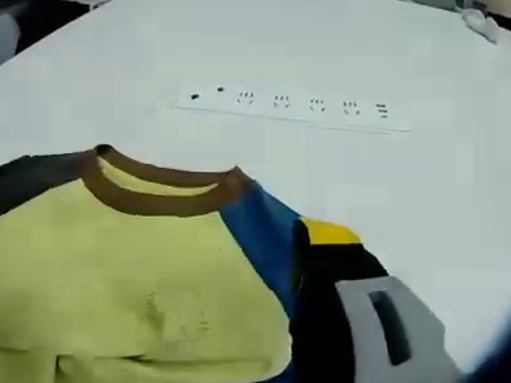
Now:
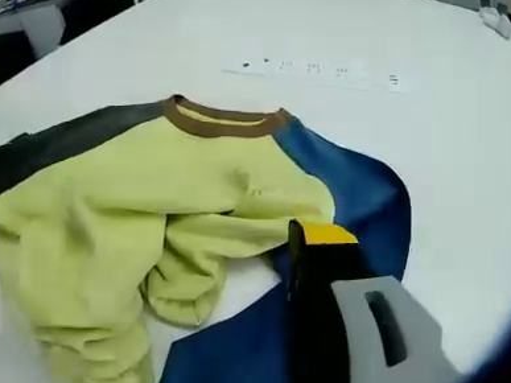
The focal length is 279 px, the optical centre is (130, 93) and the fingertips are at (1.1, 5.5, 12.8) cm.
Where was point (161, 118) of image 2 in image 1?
[77, 182]
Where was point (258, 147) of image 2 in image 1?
[199, 230]
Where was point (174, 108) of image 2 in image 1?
[96, 167]
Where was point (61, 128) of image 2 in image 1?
out of view
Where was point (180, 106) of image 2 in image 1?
[104, 162]
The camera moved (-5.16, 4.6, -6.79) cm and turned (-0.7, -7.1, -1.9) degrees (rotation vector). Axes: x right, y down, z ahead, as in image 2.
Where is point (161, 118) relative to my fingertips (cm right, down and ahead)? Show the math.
Match in image 1: (77, 182)
Lens distortion: small
Corrected for the turn = (77, 182) rotated by (0.7, 7.1, 1.9) degrees = (110, 176)
Parallax in y = 176 - 118 = 58 px
Pixels from centre = 176 - 93 = 83 px
Depth = (focal length × move down - pixels from centre × move ahead) / parallax = (279 × 4.6 - 83 × (-6.79)) / 58 = (1283.4 - (-563.57)) / 58 = 1846.97 / 58 = 31.8 cm
Right of the camera = (x - centre x) × depth / focal length = (161 - 130) × 31.8 / 279 = 3.5 cm
Down from the camera = (y - centre y) × depth / focal length = (118 - 93) × 31.8 / 279 = 2.8 cm
Offset = (right, down, depth) - fingertips = (3.5, 2.8, 31.8) - (1.1, 5.5, 12.8) = (2.4, -2.7, 19.0) cm
Would closing now pinch that exact spot? no
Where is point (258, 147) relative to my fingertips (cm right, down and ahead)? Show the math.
Match in image 1: (199, 230)
Lens distortion: too large to triangulate
Depth by eye ≈ 23.4 cm
Right of the camera ≈ 11.7 cm
Down from the camera ≈ 4.9 cm
Offset = (right, down, depth) - fingertips = (11.7, 4.9, 23.4) - (1.1, 5.5, 12.8) = (10.6, -0.6, 10.6) cm
Would closing now pinch that exact spot? no
